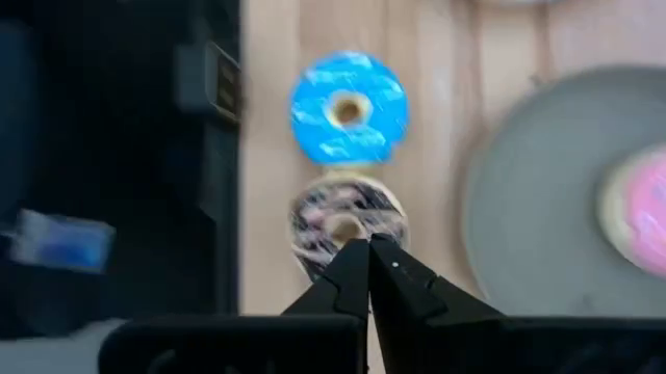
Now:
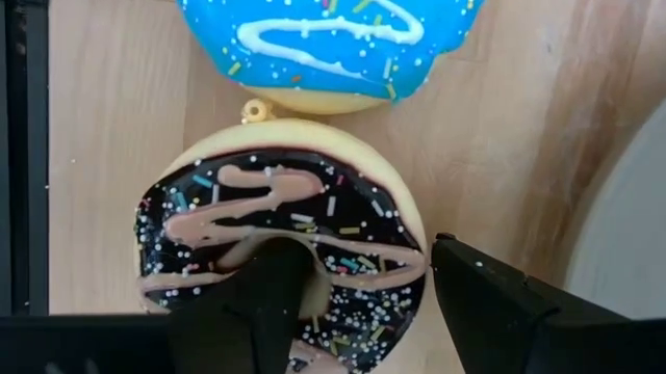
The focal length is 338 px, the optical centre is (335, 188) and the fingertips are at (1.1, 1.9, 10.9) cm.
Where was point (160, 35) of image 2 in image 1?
[285, 150]
